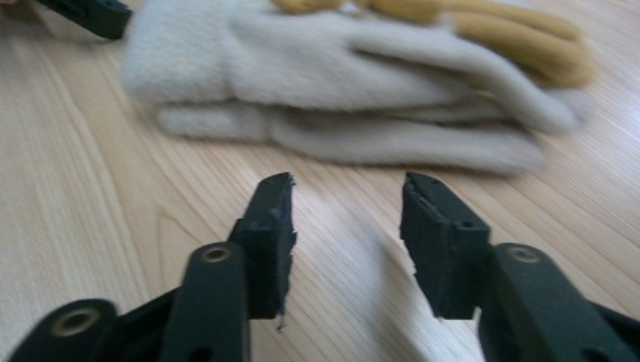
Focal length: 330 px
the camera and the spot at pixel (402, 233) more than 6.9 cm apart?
yep
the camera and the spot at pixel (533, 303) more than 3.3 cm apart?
yep
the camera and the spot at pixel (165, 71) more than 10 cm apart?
yep
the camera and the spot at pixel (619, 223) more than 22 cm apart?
nope
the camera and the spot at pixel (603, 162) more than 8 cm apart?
yep
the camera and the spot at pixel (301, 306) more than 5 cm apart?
yep
